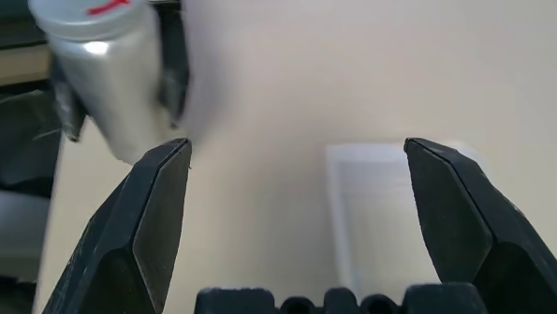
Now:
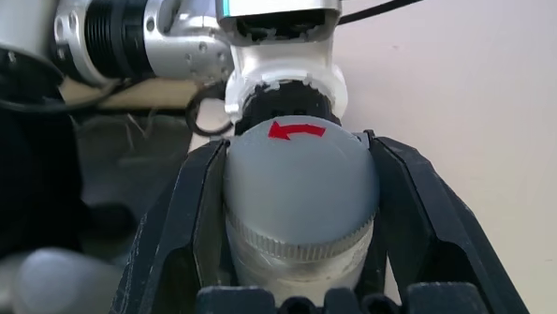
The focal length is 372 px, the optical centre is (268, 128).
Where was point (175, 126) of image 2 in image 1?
hidden
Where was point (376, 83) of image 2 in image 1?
out of view
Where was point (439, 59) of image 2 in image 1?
out of view
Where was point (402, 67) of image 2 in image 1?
out of view
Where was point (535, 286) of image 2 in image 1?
[368, 115]
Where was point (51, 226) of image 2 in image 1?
out of view
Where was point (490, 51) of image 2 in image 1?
out of view
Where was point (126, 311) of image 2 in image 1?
on the gripper
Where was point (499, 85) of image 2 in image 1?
out of view
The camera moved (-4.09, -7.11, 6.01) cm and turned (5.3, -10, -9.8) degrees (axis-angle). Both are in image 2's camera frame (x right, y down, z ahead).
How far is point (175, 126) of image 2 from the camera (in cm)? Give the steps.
Match in image 1: hidden, so can't triangulate
Estimated depth ≈ 120.5 cm
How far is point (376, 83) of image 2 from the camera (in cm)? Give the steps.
Match in image 1: out of view, so can't triangulate
Estimated depth ≈ 42.1 cm
